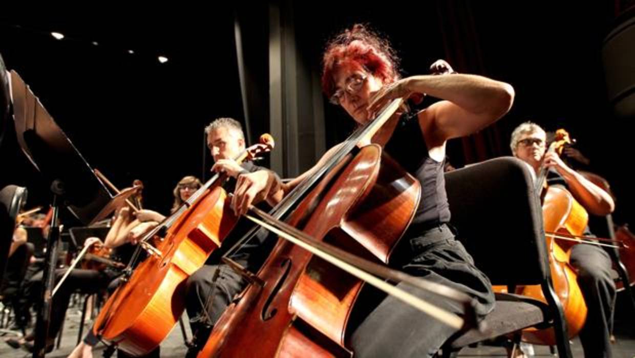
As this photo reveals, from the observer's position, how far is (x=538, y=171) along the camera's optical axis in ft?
7.78

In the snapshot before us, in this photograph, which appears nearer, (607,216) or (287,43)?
(607,216)

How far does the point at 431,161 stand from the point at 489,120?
172 mm

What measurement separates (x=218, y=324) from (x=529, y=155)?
2124mm

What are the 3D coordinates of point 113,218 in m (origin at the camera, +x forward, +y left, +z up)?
(3.59, 1.75, -0.34)

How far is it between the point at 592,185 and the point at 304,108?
2.14 meters

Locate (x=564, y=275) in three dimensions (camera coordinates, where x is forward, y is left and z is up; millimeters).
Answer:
(1775, -1047, -407)

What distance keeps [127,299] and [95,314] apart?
356cm

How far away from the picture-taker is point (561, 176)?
7.48ft

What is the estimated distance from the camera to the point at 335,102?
1389 millimetres

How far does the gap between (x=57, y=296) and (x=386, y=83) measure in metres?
2.71

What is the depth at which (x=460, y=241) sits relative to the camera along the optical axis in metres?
1.35

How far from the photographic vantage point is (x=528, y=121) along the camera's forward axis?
8.81 feet

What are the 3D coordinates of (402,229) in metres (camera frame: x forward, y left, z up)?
(0.91, -0.18, -0.11)

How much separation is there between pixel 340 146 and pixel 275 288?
591mm

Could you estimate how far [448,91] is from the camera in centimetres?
100

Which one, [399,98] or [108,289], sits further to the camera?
[108,289]

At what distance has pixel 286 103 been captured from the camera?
3584mm

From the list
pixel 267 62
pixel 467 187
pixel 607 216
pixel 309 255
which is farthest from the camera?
pixel 267 62

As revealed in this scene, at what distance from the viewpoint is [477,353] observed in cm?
247

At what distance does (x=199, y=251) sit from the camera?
1701 millimetres

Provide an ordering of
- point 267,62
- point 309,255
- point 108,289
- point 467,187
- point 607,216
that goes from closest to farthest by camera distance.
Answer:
point 309,255 → point 467,187 → point 607,216 → point 108,289 → point 267,62

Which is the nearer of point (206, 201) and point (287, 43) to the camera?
point (206, 201)
